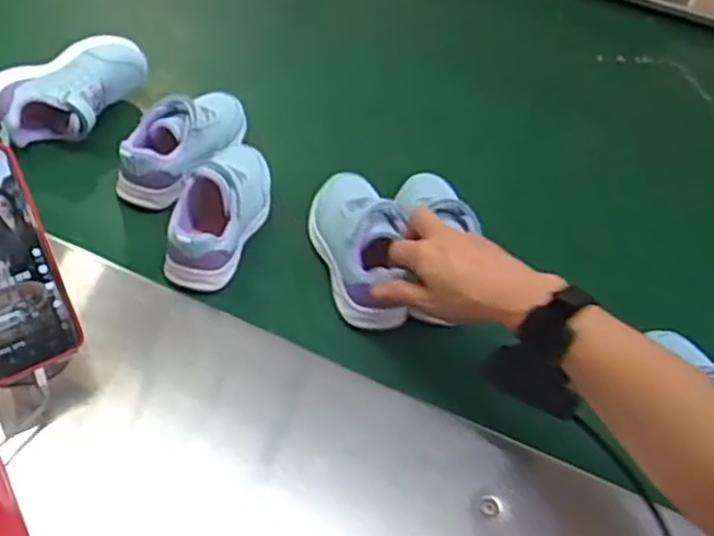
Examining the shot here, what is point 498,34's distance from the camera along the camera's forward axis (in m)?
1.190

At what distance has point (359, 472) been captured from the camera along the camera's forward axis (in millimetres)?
570

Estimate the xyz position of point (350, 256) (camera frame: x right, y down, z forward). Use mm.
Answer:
(-6, -10, 663)

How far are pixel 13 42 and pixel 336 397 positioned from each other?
0.651 metres

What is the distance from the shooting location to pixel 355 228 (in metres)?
0.669

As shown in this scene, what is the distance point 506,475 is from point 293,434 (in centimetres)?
16.4

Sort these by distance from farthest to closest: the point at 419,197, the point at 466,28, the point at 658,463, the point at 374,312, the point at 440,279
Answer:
1. the point at 466,28
2. the point at 419,197
3. the point at 374,312
4. the point at 440,279
5. the point at 658,463

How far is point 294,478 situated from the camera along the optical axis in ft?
1.888

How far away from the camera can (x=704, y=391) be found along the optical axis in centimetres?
47.2

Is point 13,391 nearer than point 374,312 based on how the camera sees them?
Yes

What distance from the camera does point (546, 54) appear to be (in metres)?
1.136

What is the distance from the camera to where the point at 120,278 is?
2.078ft

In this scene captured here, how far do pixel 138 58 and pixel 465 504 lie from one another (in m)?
0.555

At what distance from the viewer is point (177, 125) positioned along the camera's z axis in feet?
2.348

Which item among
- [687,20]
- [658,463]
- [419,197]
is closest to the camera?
[658,463]

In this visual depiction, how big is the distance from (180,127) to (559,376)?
41.4cm

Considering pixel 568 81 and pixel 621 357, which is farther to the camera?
pixel 568 81

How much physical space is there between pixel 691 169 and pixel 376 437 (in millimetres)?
704

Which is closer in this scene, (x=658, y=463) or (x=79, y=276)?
(x=658, y=463)

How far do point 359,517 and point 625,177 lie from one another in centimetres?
77.1

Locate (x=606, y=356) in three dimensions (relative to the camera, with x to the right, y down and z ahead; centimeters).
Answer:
(16.3, 5.8, 51.1)

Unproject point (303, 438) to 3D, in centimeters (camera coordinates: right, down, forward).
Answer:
(-4.2, 13.1, 57.8)

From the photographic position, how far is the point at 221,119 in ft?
2.528
